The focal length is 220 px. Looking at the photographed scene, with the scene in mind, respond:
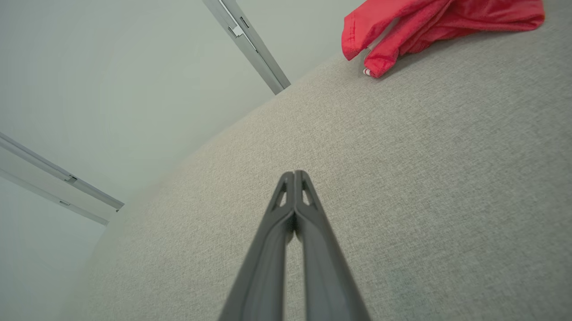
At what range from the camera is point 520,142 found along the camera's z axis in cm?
14.7

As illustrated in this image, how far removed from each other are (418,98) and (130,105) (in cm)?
87.5

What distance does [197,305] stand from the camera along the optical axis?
0.751ft

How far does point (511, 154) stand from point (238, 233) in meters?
0.249

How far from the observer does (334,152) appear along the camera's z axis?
0.237m

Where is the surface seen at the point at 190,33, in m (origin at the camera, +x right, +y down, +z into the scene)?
(-0.281, -0.376, 0.638)

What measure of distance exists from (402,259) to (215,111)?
2.514 feet

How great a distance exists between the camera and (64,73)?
669 millimetres

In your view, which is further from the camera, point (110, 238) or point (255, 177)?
point (110, 238)

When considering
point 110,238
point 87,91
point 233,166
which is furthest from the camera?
point 87,91

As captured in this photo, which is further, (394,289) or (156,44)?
(156,44)

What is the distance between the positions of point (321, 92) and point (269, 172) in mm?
150

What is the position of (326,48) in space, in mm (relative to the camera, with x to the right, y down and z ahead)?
(130, -357, 697)

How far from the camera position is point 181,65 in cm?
69.0

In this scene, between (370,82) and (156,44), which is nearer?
(370,82)

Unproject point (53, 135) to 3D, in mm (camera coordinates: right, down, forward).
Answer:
(-888, -95, 800)

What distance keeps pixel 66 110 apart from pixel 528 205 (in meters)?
1.132

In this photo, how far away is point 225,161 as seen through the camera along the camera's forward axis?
14.64 inches

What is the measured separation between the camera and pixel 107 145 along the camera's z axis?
84.8 cm

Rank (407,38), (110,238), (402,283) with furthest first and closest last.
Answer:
(110,238) > (407,38) > (402,283)

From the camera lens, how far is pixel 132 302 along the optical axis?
0.975ft

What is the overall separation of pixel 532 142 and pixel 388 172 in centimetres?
9.6

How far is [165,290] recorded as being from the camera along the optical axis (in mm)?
269
